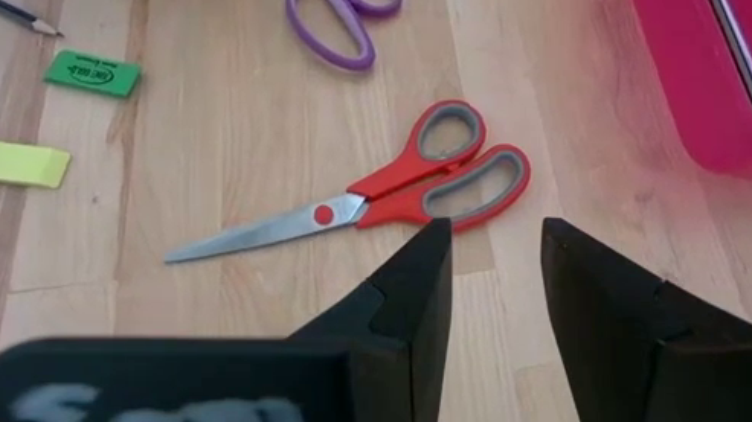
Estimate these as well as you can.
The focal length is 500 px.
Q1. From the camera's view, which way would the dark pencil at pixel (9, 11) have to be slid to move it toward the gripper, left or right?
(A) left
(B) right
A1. (B) right

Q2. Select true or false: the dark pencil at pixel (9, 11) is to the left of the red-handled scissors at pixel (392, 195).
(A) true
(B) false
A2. (A) true

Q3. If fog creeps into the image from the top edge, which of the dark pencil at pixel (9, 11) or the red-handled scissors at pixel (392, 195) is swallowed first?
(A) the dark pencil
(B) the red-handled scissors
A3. (A) the dark pencil

